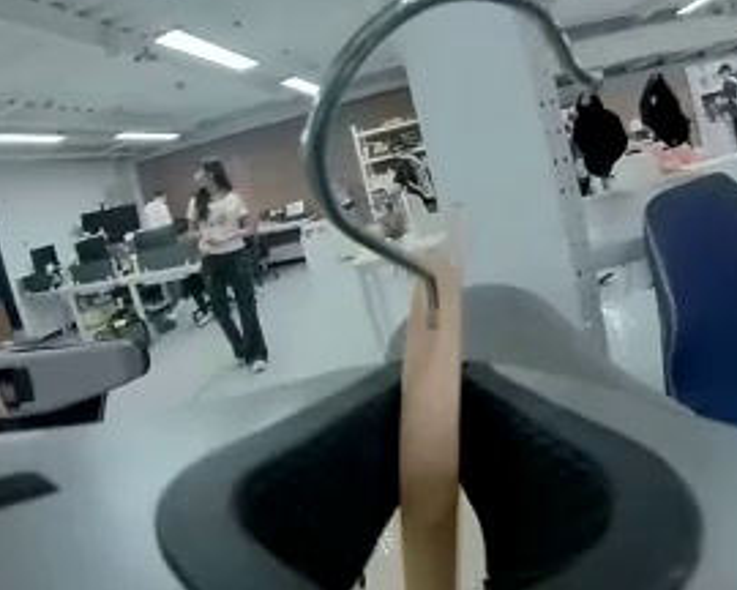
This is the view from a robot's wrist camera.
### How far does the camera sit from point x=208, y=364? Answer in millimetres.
Approximately 3810 millimetres.

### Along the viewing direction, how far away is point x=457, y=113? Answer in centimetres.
Approximately 64.6 centimetres.

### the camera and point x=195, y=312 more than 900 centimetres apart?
Nope.

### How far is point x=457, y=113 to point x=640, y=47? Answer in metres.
Approximately 0.426 metres.

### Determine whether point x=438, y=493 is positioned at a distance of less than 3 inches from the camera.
Nope.

